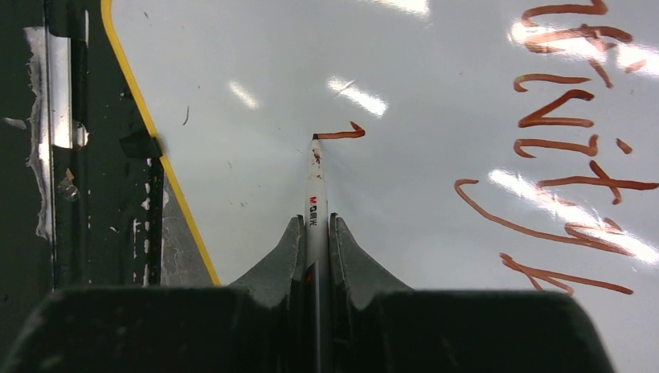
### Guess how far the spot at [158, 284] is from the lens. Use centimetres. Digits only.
27.2

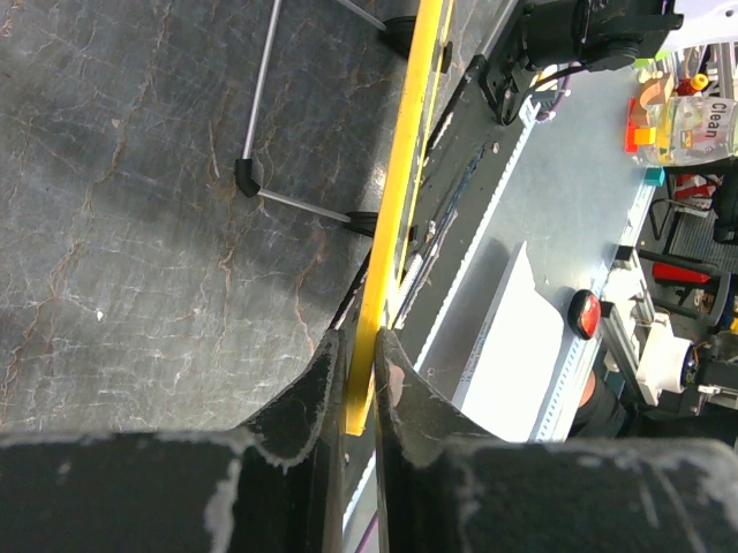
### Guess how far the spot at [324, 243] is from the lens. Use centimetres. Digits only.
38.9

